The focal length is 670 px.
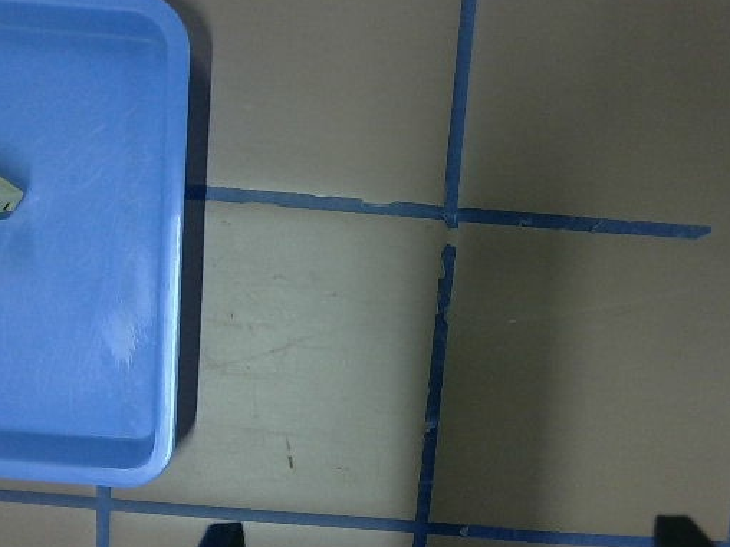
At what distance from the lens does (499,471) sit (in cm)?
49.3

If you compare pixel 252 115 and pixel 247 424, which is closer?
pixel 252 115

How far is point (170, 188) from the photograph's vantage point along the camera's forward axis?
0.444m

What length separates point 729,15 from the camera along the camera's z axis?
445 mm

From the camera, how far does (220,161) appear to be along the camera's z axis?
1.538 ft

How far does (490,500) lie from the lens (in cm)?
49.6

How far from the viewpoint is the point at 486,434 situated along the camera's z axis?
19.26 inches

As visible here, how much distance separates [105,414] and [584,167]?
388 mm

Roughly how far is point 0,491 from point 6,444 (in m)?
0.048

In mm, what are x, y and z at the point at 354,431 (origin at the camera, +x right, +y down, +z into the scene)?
(-8, 117, 492)

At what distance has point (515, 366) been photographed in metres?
0.482

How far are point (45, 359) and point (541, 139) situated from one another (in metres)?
0.387

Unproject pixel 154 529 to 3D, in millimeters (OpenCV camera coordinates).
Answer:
(-160, 194, 508)

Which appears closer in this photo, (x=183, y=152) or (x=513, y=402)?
(x=183, y=152)

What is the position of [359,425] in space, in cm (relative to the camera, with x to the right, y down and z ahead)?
(-0.4, 11.3, 49.2)

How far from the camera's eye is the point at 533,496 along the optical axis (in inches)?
19.47

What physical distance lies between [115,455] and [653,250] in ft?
1.349

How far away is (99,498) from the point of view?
505 millimetres

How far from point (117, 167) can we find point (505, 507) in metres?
0.375

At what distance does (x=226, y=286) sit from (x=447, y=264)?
159 mm
